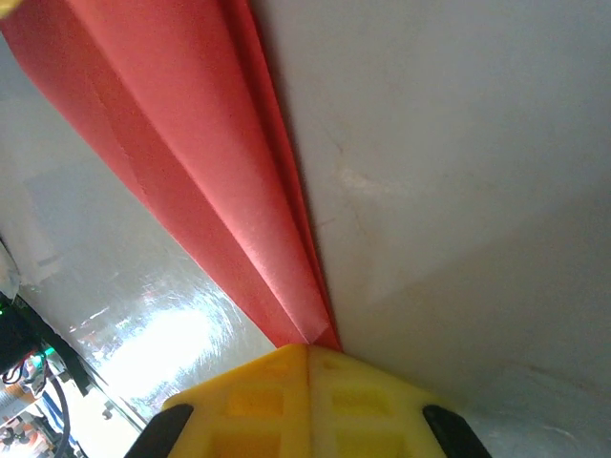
Q1. Looking at this photo, what's the depth of the point at (x=226, y=146)? No need to be exact.
A1. 3 inches

Q2. Determine whether the point at (x=426, y=296) is positioned at a distance of less than 1 inch from the camera. Yes or no?
A2. No

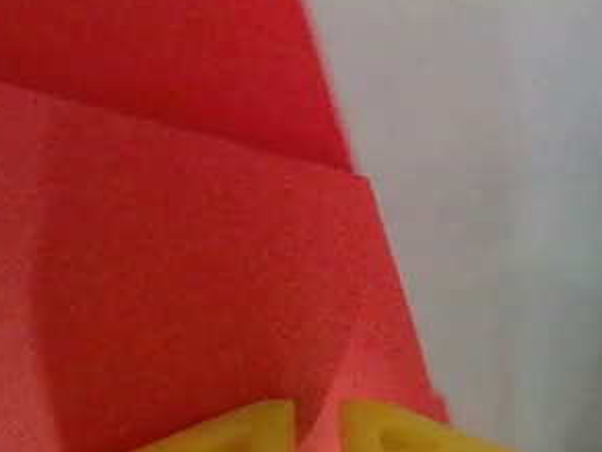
Q3. Looking at this photo, what's the depth of the point at (x=576, y=162)? No need to be exact.
A3. 6 inches

Q4. Determine whether the point at (x=355, y=184) is positioned at a distance of less than 3 inches from the camera. Yes or no?
A4. No

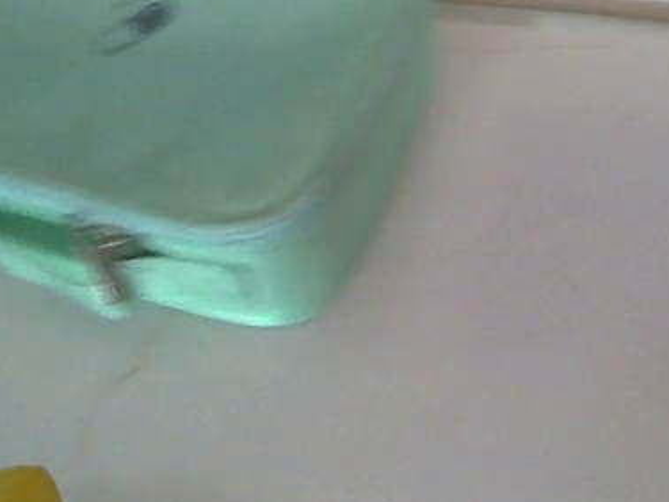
Q5. Looking at this photo, what's the depth of the point at (x=16, y=454)? No need to be exact.
A5. 13 inches

Q6. Determine whether the point at (x=317, y=342) is positioned at a distance of less than 24 inches from the camera. Yes or no?
A6. Yes

